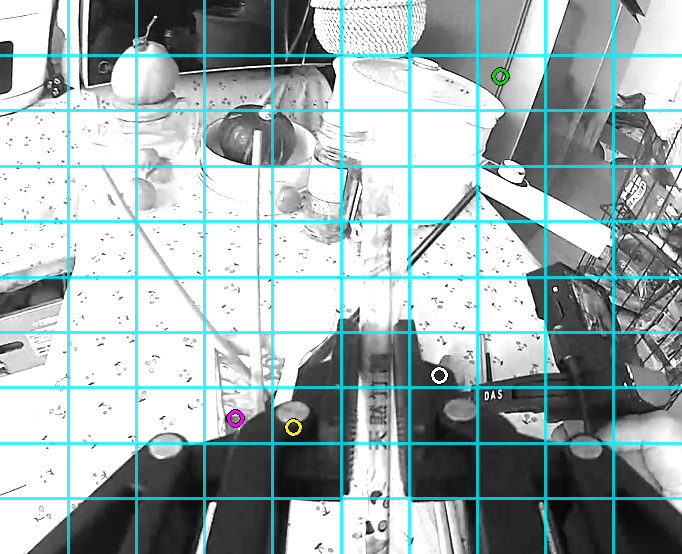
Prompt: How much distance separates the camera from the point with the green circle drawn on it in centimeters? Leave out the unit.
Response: 62.9

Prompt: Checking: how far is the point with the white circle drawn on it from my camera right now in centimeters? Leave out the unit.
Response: 10.1

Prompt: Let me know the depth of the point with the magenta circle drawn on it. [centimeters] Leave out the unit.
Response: 24.5

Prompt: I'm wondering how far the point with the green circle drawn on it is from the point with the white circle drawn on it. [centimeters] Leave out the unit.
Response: 70.0

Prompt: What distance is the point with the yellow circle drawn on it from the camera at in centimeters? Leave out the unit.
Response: 8.0

